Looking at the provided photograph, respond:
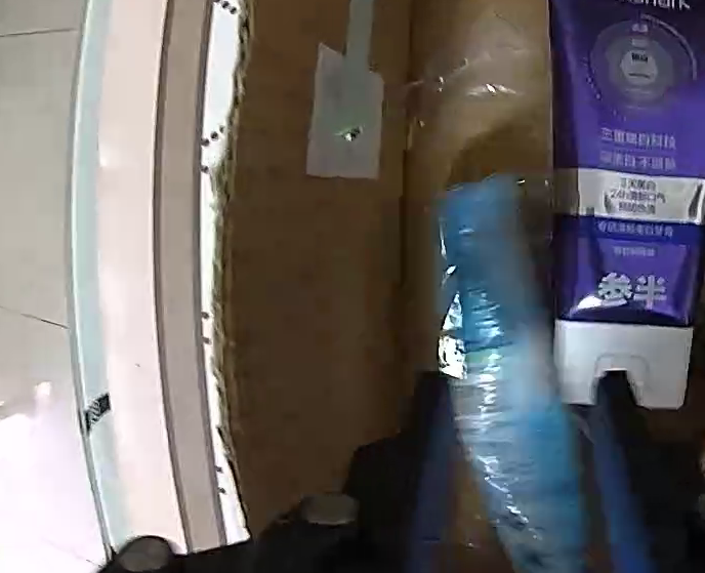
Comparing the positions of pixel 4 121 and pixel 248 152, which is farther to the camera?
pixel 4 121

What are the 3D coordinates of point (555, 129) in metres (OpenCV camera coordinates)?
(0.058, -0.046, 0.172)

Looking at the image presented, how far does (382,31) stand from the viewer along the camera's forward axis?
166 mm

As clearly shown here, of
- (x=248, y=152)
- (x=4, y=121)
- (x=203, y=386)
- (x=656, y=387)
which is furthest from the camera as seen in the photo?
(x=4, y=121)

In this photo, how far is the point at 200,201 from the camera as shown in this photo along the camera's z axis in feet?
0.794

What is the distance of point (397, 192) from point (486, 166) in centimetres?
3.0

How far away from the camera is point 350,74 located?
0.151m

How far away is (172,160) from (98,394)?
0.378 ft

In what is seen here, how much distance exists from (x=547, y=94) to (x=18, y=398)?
1.456 meters

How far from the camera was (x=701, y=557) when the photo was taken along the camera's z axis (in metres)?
0.067

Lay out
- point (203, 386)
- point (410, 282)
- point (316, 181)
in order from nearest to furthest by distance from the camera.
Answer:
point (316, 181) < point (410, 282) < point (203, 386)

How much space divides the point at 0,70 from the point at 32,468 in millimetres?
898

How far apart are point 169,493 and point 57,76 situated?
3.721 feet

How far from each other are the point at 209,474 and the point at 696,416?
196mm

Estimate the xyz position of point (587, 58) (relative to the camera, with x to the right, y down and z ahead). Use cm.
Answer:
(6.7, -6.7, 16.5)

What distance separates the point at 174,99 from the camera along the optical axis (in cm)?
24.0

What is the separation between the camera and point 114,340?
26.8 cm

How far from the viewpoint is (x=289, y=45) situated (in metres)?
0.121

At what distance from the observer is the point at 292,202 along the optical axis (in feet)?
0.439

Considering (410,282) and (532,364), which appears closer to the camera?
(532,364)

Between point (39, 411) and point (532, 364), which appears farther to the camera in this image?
point (39, 411)

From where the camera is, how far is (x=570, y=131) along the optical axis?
0.168 metres

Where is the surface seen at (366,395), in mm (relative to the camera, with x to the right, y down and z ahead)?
(3, 32, 183)
